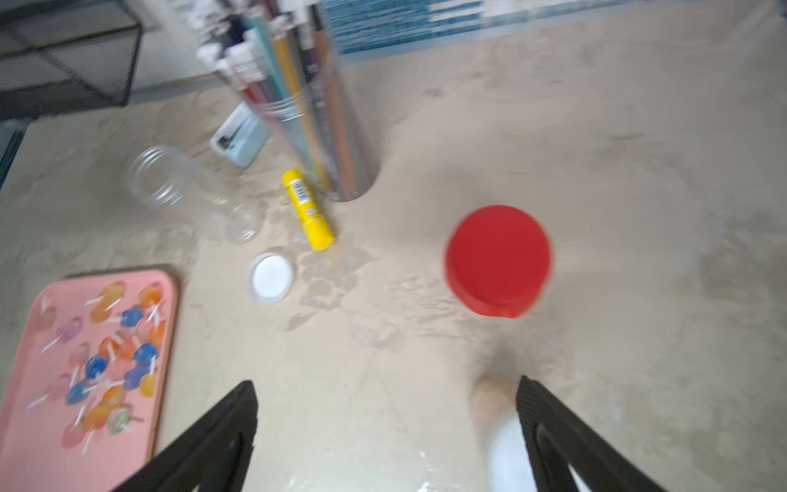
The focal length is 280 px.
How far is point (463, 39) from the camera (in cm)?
37.9
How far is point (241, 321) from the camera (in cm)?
32.0
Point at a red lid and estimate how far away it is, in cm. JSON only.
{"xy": [498, 255], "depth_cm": 18.7}
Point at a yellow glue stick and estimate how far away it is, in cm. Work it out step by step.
Position in the image: (318, 231)
Edge pixels: (288, 171), (326, 248)
Span in pixels = √((326 − 288)² + (248 − 171)²) = 86 px
Real span ≈ 10.2 cm
Distance = focal length × real span / span in pixels = 280 × 10.2 / 86 = 33.2 cm
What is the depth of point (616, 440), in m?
0.228
